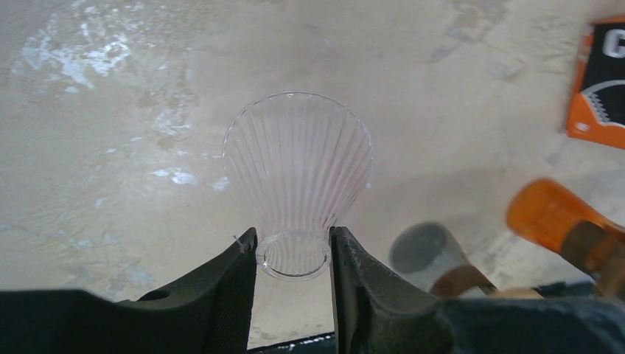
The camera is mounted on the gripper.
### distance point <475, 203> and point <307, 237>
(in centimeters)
38.0

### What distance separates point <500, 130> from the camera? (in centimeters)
37.3

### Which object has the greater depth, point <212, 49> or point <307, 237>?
point <212, 49>

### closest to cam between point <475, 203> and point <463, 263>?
point <463, 263>

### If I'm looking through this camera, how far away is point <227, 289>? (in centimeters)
8.6

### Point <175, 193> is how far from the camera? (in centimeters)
29.7

